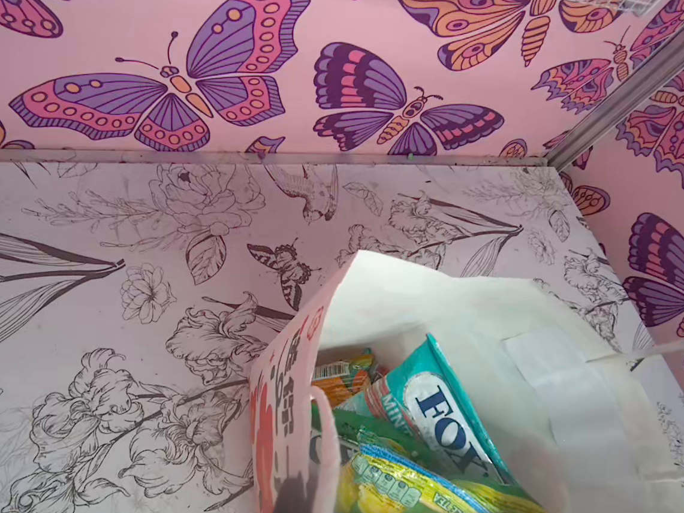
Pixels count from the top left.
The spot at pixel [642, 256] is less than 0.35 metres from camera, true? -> No.
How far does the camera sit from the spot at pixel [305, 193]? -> 56.4 centimetres.
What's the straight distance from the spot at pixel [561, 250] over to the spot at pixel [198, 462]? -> 64.2 centimetres.
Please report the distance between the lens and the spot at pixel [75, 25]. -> 37.4 centimetres.
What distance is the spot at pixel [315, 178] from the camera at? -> 58.4 centimetres.
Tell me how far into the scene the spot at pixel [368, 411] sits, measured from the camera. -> 26.2 centimetres.
